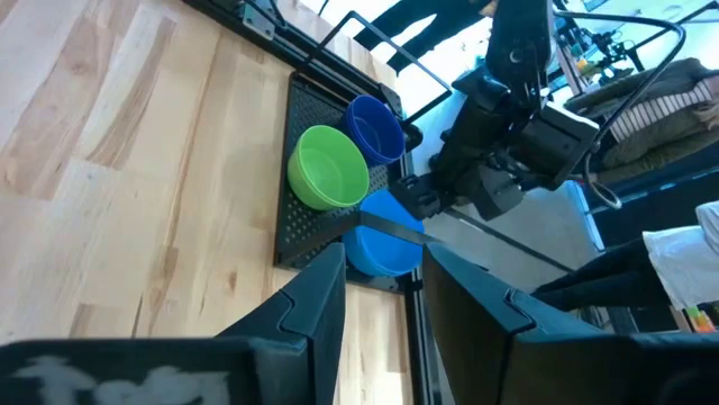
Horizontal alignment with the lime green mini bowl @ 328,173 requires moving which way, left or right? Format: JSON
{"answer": "left"}
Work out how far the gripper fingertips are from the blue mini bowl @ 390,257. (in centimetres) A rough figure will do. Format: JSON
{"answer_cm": 45}
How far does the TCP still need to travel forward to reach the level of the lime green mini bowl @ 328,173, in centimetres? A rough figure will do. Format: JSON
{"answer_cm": 43}
